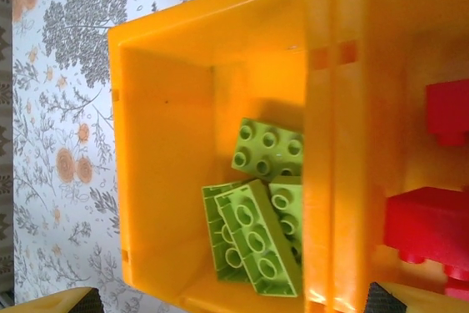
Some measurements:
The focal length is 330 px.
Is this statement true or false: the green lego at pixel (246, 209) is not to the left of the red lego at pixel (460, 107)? False
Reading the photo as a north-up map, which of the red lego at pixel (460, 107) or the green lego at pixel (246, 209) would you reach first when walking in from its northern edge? The red lego
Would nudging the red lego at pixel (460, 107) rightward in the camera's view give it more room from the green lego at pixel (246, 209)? Yes
